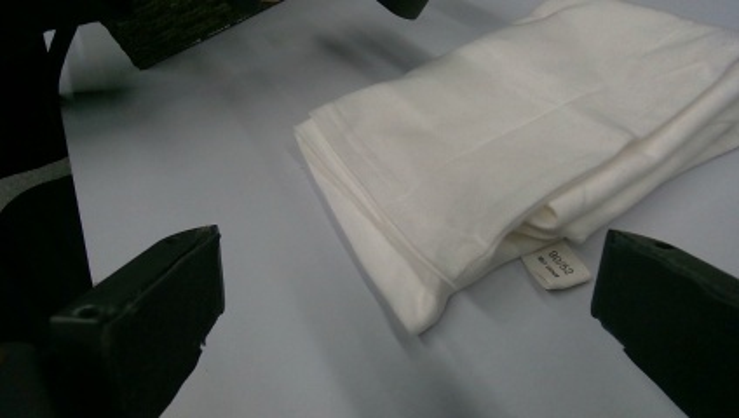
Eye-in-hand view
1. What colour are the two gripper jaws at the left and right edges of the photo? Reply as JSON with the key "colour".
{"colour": "black"}
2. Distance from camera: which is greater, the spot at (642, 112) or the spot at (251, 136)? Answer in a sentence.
Comparing how far the spot at (642, 112) and the spot at (251, 136) are from the camera, the farther is the spot at (251, 136).
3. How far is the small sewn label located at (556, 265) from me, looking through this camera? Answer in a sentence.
The depth at the small sewn label located at (556, 265) is 6.4 in.
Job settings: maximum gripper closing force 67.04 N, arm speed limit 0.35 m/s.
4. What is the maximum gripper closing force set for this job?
The maximum gripper closing force is 67.04 N.
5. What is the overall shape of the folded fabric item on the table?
Roughly rectangular
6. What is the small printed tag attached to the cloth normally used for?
Showing size or product information
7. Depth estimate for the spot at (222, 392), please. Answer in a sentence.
The range from the camera to the spot at (222, 392) is 6.4 in.
